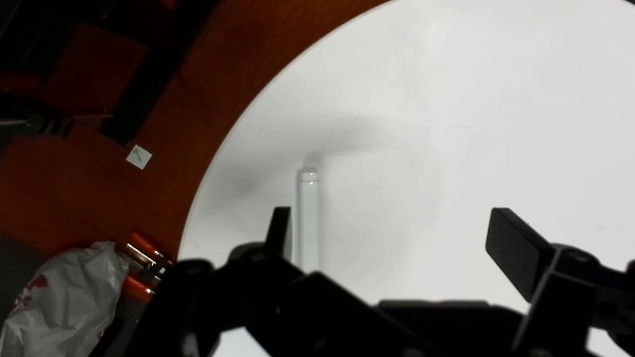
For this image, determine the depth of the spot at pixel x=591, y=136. Roughly 33.4 cm.
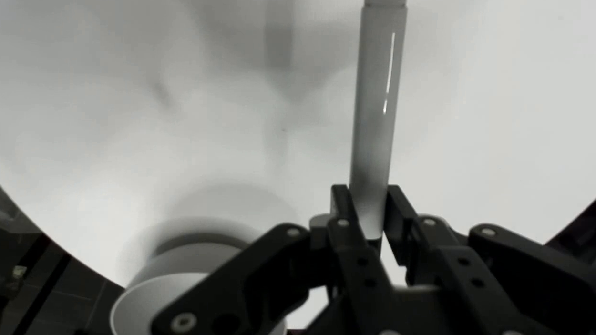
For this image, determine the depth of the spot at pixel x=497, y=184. Roughly 34.9 cm.
